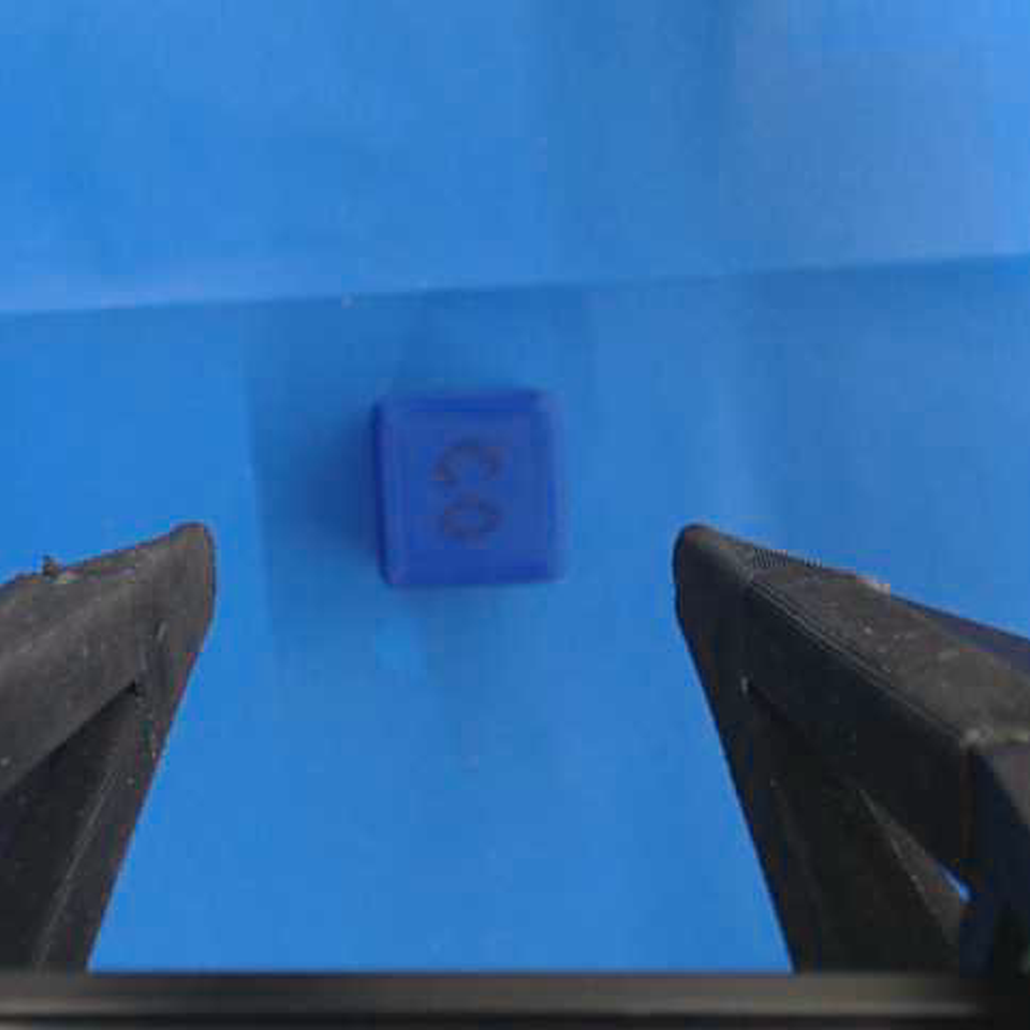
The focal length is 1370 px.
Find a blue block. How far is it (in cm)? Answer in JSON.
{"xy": [471, 488], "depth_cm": 28.5}
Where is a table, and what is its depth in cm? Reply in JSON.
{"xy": [82, 172], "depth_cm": 31.9}
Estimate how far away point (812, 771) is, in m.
0.135
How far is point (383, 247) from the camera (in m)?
0.322
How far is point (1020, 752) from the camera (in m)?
0.092
